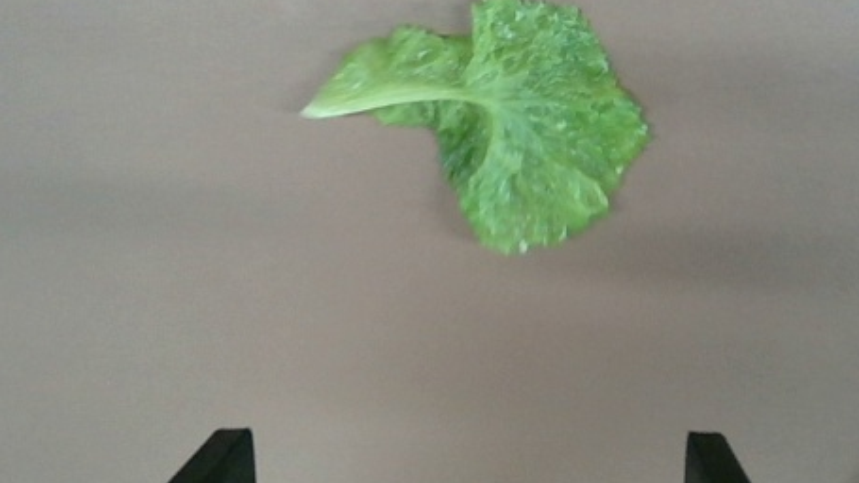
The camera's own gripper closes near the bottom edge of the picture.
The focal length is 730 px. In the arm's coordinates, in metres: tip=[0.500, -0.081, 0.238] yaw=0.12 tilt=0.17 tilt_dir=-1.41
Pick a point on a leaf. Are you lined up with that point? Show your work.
Leaf: pixel (529, 112)
Spot straight below the gripper: (491, 204)
Offset right in the image ≈ 0.021 m
Offset up in the image ≈ 0.047 m
Image right, in the arm's axes = (cos(yaw), sin(yaw)) = (cos(0.12), sin(0.12)) = (0.993, 0.120)
Image up, in the arm's axes = (-sin(yaw), cos(yaw)) = (-0.120, 0.993)
Move = offset right * image right + offset up * image up = 0.021 * (0.993, 0.120) + 0.047 * (-0.120, 0.993) = (0.015, 0.049) m
New position = tip + move = (0.500, -0.081) + (0.015, 0.049) = (0.515, -0.032) m
Distance to move = sqrt(0.015^2 + 0.049^2) = 0.051 m
Lined up (within 0.02 m)? 0.051 >= 0.02, so no
